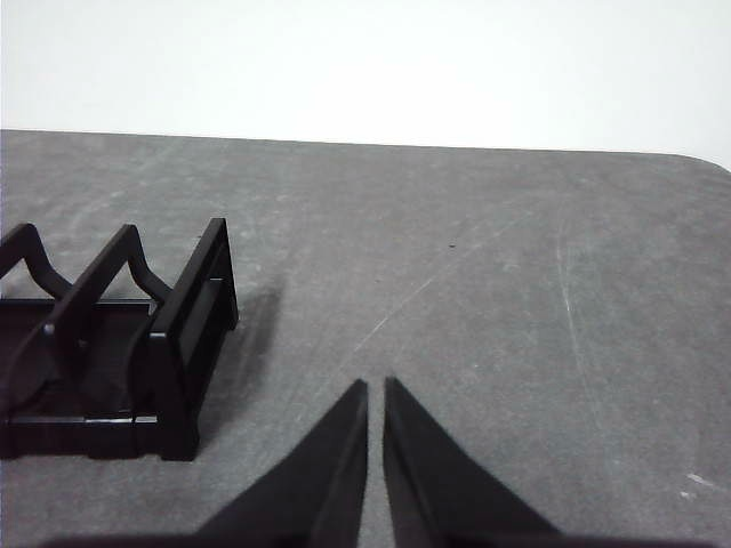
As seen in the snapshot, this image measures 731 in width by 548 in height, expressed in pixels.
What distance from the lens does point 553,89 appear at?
0.66 m

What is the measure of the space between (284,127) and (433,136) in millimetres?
200

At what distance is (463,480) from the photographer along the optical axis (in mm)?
77

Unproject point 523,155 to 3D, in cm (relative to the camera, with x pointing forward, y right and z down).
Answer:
(68.7, 19.8, -15.5)

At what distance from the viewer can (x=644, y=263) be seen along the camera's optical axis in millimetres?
445

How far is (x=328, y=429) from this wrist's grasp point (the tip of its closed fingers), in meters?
0.03

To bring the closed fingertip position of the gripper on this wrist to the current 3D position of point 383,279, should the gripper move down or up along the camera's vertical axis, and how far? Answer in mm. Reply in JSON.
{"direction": "up", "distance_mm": 24}

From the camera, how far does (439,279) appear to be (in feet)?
1.35

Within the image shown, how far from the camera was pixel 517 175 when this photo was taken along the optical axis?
0.62 metres

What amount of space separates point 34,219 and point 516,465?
462 millimetres

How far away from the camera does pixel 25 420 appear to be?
0.25 metres

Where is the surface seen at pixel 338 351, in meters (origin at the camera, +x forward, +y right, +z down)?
(0.332, -0.023, 0.051)

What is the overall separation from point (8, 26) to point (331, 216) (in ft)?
1.61

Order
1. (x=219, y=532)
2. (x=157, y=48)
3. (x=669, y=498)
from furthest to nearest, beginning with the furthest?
(x=157, y=48), (x=669, y=498), (x=219, y=532)

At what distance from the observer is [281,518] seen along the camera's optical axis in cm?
6.9

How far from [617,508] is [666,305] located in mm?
202

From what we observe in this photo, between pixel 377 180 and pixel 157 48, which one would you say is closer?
pixel 377 180

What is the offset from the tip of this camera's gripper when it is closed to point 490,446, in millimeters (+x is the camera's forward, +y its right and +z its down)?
(148, 60, 62)

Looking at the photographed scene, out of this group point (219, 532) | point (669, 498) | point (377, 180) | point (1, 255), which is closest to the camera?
point (219, 532)

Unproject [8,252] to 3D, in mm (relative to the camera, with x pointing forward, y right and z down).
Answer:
(286, -203, -11)

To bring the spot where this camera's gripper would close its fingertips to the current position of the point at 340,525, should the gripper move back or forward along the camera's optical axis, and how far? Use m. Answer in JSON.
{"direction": "back", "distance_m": 0.039}

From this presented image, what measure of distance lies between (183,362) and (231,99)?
1.700 ft

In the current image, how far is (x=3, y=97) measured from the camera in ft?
2.21

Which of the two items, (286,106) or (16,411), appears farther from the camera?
(286,106)

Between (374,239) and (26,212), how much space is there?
0.33m

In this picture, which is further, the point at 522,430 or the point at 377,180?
the point at 377,180

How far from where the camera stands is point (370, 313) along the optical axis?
14.56 inches
